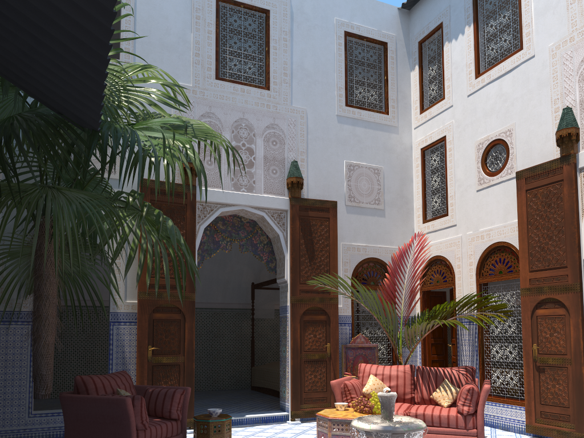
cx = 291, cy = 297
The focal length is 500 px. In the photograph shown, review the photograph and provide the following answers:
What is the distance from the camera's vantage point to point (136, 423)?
3454 mm

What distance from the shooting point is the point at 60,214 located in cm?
267

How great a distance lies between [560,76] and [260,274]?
17.1 feet

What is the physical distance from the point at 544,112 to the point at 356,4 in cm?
300

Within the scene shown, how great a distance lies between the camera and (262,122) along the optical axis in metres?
5.67

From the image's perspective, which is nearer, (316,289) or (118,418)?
(118,418)

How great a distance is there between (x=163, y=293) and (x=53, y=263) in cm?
147

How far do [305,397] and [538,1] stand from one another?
181 inches

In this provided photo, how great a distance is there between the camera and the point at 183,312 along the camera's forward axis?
16.7ft

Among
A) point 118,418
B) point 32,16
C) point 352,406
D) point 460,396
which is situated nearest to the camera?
point 32,16

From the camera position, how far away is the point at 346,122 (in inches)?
241

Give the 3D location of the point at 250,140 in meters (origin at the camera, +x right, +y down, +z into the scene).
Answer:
(-0.46, -1.76, 5.59)

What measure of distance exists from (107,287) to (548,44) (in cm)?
473

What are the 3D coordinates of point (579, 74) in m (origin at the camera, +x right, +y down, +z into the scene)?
(2.51, -1.95, 4.37)

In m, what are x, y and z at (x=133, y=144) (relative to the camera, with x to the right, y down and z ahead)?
(-0.95, -0.92, 3.01)

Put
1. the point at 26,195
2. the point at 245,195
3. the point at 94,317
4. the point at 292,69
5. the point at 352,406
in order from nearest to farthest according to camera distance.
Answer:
the point at 26,195
the point at 352,406
the point at 245,195
the point at 292,69
the point at 94,317

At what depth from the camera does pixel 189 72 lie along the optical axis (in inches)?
211

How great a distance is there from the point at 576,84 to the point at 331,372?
11.9ft

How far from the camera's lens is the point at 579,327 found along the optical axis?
13.9 ft

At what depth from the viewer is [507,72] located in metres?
5.11

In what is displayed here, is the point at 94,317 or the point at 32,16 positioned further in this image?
the point at 94,317

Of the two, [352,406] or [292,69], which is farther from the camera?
[292,69]

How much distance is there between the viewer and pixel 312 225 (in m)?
5.73
